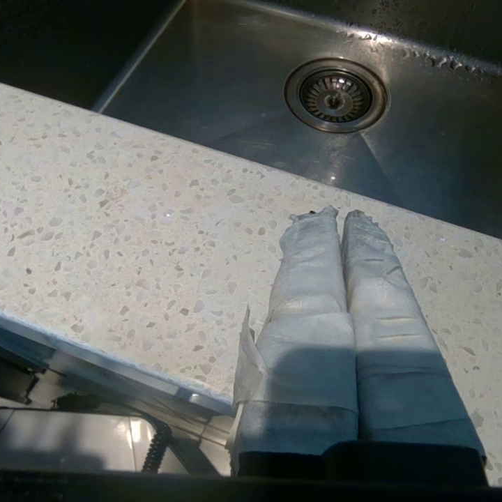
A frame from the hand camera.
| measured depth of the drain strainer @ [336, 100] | 52.7 cm. |
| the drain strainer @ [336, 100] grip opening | 11.7 cm. |
